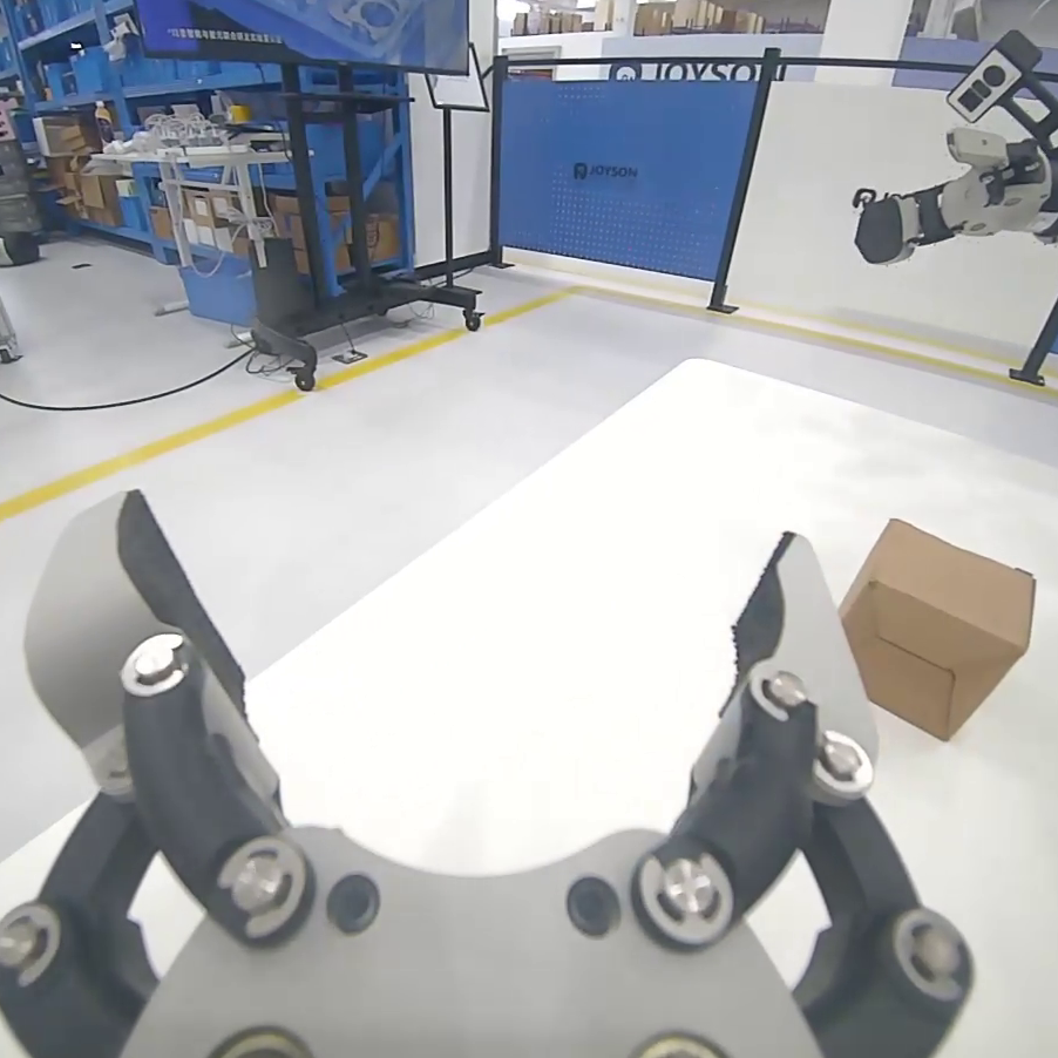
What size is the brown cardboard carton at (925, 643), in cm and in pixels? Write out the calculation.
Physical size ≈ 10.7 cm
Edges: (889, 710), (974, 554)
Size in pixels = √((974 - 889)² + (710 - 554)²) = 178 px
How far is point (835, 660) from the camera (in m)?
0.088
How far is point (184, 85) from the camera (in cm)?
269.6
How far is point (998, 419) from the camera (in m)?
2.105
